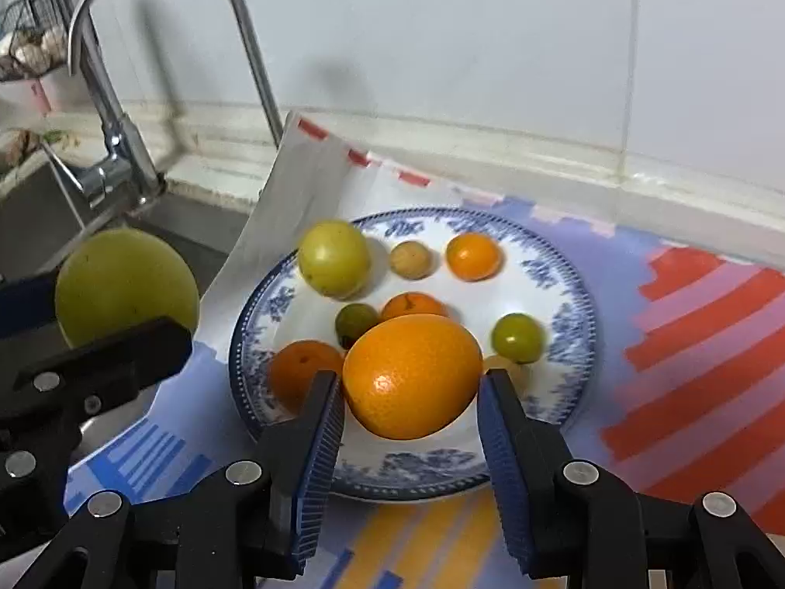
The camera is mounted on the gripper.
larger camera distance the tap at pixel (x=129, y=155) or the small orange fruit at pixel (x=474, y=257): the tap
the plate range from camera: 30 centimetres
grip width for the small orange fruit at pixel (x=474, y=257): 3 centimetres
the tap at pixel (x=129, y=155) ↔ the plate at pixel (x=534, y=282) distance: 45 centimetres
